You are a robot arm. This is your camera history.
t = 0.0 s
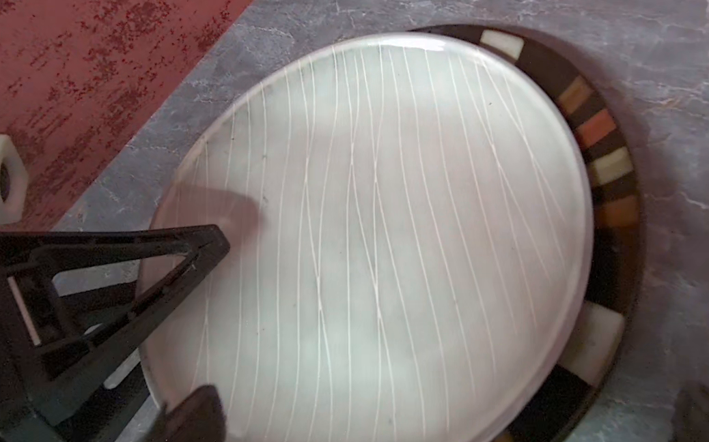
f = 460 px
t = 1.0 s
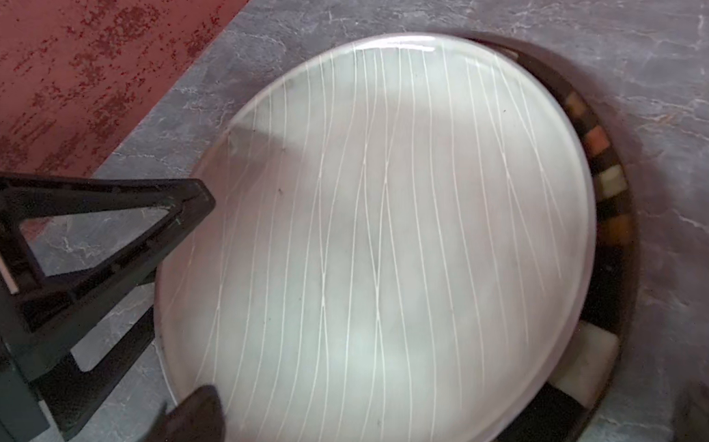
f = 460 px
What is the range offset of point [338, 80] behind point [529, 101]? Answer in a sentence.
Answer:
The gap is 5.9 centimetres.
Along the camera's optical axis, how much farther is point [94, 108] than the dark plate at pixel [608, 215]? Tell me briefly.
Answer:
Roughly 26.2 centimetres farther from the camera.
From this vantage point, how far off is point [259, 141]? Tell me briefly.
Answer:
Roughly 26.5 centimetres.
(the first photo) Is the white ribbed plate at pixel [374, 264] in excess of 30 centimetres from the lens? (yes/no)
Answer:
No.
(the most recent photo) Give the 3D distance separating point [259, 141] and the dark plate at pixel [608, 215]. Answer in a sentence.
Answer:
It comes to 18.4 centimetres.
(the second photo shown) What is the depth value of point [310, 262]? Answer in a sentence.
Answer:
The depth is 23.8 centimetres.
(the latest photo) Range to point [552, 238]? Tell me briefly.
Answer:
About 18.1 centimetres from the camera.
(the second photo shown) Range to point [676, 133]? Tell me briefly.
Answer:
Roughly 19.4 centimetres.
